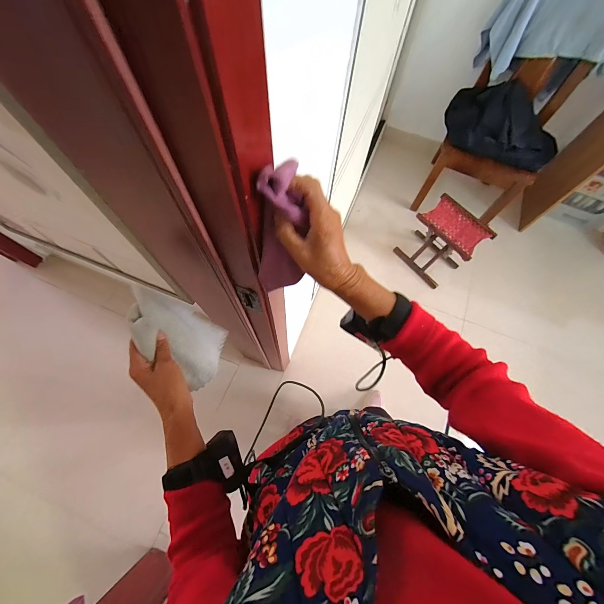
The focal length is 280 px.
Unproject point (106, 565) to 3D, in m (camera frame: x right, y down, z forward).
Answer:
(-0.970, 1.303, 1.385)

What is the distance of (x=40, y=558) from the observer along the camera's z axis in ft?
4.341

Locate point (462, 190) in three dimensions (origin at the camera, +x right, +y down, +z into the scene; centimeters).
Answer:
(85.9, -59.5, 149.7)

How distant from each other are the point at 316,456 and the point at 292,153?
55.3 centimetres

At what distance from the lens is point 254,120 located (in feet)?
0.724

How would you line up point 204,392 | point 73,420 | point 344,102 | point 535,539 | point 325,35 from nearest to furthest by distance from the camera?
point 535,539 → point 325,35 → point 344,102 → point 204,392 → point 73,420

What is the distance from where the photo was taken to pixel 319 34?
41.1cm

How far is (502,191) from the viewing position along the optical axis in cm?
141.1

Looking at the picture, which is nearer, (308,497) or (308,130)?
(308,497)

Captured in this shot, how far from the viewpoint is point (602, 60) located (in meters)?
1.200

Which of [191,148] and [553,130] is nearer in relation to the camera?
[191,148]

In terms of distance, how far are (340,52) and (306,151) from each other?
0.177m

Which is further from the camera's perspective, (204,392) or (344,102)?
(204,392)

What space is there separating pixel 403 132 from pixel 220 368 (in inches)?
69.01

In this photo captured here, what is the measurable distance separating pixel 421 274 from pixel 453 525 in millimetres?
1487

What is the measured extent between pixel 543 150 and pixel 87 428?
2.619 metres

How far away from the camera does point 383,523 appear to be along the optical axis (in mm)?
204

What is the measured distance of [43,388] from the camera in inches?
55.45

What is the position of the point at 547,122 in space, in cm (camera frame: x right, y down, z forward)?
(125.6, -92.0, 143.4)

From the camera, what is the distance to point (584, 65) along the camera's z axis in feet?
4.050

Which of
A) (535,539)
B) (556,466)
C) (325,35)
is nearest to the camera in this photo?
(535,539)

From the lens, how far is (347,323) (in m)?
0.393

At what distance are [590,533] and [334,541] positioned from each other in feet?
0.498
